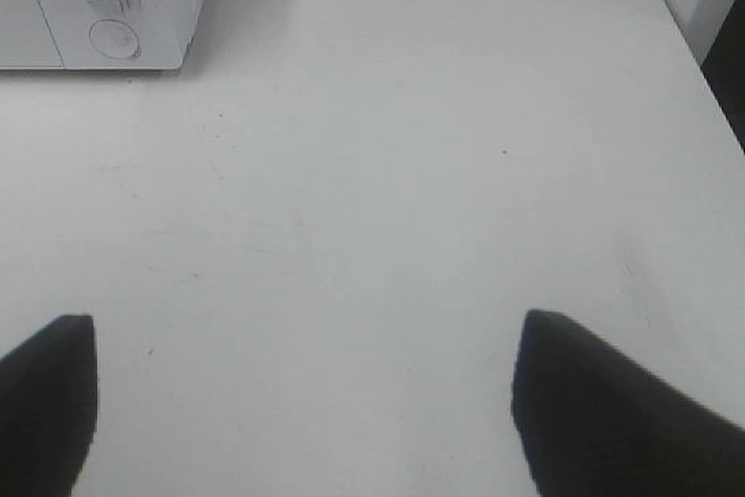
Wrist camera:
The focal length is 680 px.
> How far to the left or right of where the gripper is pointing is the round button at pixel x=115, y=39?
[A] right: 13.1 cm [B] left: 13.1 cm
B
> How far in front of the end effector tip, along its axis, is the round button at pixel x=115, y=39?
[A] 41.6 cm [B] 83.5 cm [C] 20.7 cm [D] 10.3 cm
A
